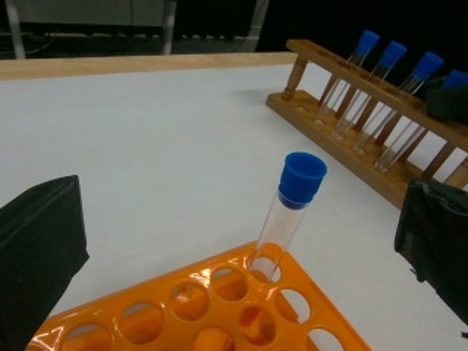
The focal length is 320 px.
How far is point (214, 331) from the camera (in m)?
0.139
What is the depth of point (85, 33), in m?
2.031
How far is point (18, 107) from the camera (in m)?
0.309
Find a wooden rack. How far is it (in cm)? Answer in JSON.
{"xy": [292, 102], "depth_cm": 41.0}
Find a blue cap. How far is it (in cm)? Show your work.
Location: (304, 172)
Edges: (286, 204), (311, 154)
Size in the image = sqrt((311 - 286)^2 + (204 - 154)^2) = 56 px
Actual size ≈ 2.2 cm
Depth = focal length * actual size / size in the image = 320 * 2.2 / 56 = 12.6 cm
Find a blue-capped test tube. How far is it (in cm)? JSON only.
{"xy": [368, 40], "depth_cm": 31.1}
